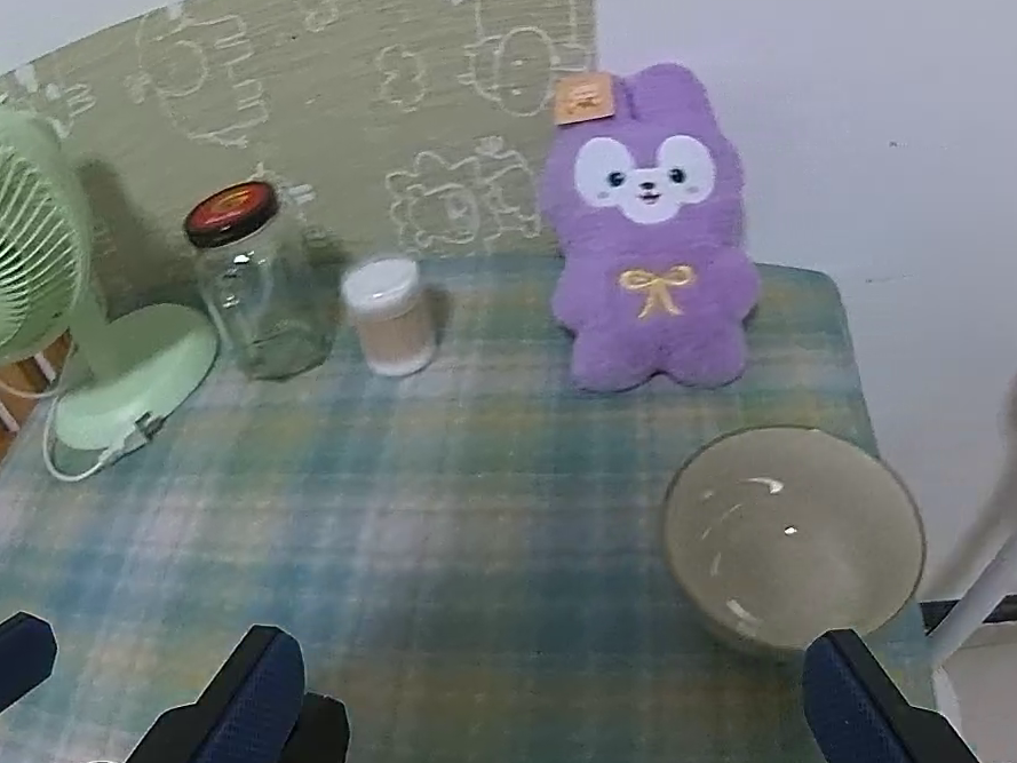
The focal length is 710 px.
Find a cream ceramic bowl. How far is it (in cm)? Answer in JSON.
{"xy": [794, 538], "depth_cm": 34.8}
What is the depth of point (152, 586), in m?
0.400
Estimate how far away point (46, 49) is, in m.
0.421
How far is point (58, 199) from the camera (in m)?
0.334
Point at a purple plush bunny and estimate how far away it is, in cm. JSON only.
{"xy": [642, 187], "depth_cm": 42.2}
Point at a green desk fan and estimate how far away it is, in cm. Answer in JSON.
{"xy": [13, 263], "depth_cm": 33.4}
